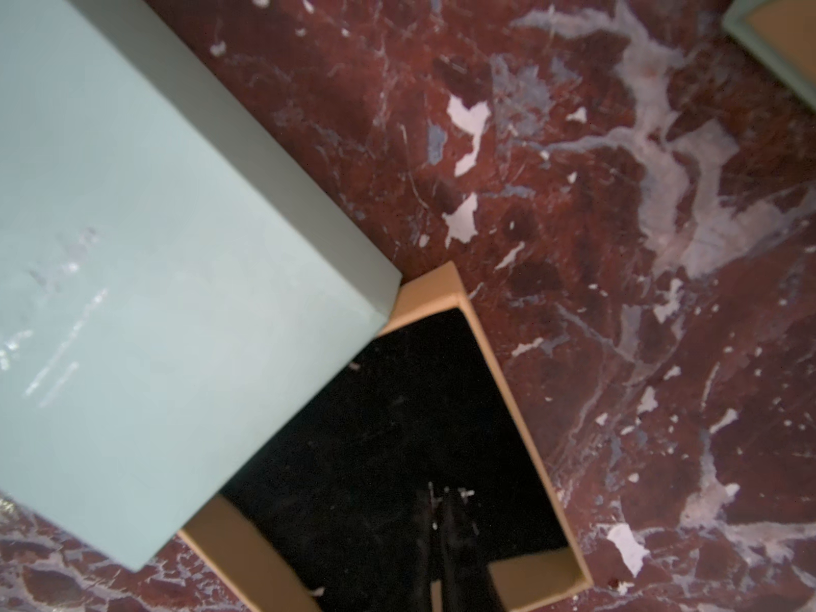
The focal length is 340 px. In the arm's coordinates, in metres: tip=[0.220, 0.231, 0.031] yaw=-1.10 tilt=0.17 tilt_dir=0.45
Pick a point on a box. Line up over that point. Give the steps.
Box: pixel (537, 579)
Where the gripper would land: (435, 503)
Offset right in the picture ≈ 0.030 m
Offset up in the picture ≈ -0.023 m
Picture right, in the arm's axes = (cos(yaw), sin(yaw)) = (cos(-1.10), sin(-1.10)) = (0.454, -0.891)
Picture up, in the arm's axes = (-sin(yaw), cos(yaw)) = (0.891, 0.454)
Move = offset right · picture right + offset up · picture up = 0.030 · (0.454, -0.891) + (-0.023) · (0.891, 0.454) = (-0.007, -0.037) m
New position = tip + move = (0.220, 0.231) + (-0.007, -0.037) = (0.213, 0.194) m
Length of the move = √((-0.007)² + (-0.037)²) = 0.038 m
Already lined up (within 0.02 m)? 0.038 ≥ 0.02, so no
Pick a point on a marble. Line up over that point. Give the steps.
Marble: pixel (694, 260)
Where the gripper would land: (435, 503)
Offset right in the picture ≈ 0.074 m
Offset up in the picture ≈ 0.061 m
Picture right, in the arm's axes = (cos(yaw), sin(yaw)) = (cos(-1.10), sin(-1.10)) = (0.454, -0.891)
Picture up, in the arm's axes = (-sin(yaw), cos(yaw)) = (0.891, 0.454)
Move = offset right · picture right + offset up · picture up = 0.074 · (0.454, -0.891) + 0.061 · (0.891, 0.454) = (0.088, -0.038) m
New position = tip + move = (0.220, 0.231) + (0.088, -0.038) = (0.308, 0.193) m
Length of the move = √(0.088² + (-0.038)²) = 0.096 m
Already lined up (within 0.02 m)? 0.096 ≥ 0.02, so no
